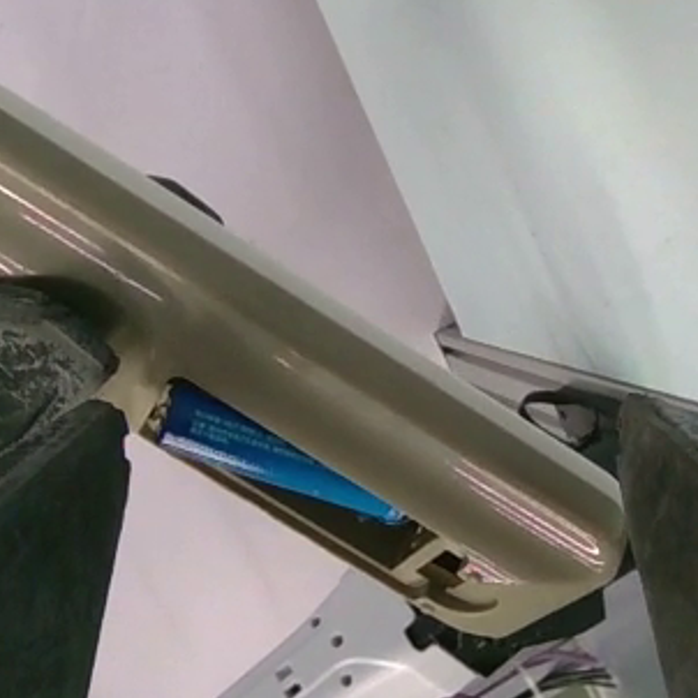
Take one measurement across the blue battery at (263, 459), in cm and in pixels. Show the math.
Real size: about 4.2 cm
Endpoints: (165, 410), (393, 524)
Size in the image = sqrt((393 - 165)^2 + (524 - 410)^2) = 255 px
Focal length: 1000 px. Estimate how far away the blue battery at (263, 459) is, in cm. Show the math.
Depth = focal length * real size / size in the image = 1000 * 4.2 / 255 = 16.5 cm
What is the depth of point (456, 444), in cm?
15.3
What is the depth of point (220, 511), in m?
0.77
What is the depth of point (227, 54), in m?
0.74
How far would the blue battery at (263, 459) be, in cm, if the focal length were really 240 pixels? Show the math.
Depth = focal length * real size / size in the image = 240 * 4.2 / 255 = 4.0 cm
